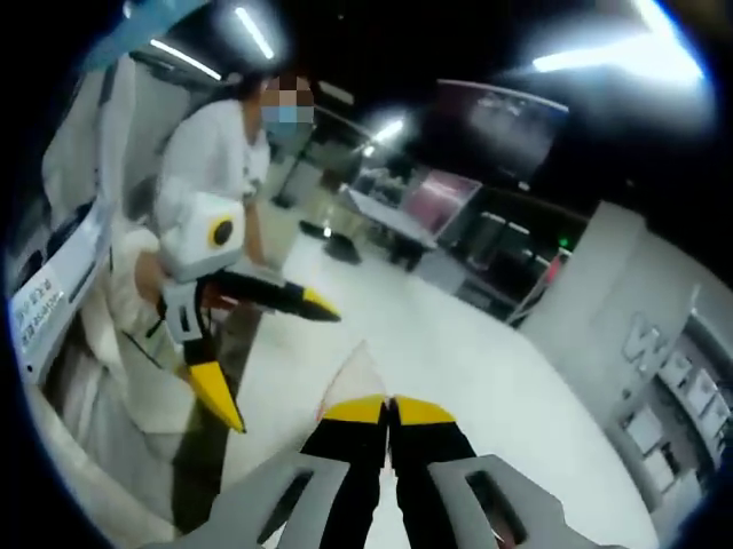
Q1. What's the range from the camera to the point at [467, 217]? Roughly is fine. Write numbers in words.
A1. thirteen feet

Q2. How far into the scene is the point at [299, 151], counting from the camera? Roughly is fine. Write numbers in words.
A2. ten feet

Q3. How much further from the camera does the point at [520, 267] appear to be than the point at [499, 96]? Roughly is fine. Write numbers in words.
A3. eight feet

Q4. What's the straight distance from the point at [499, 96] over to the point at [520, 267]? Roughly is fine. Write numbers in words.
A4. ten feet

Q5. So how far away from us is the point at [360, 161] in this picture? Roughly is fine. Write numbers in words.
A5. twelve feet

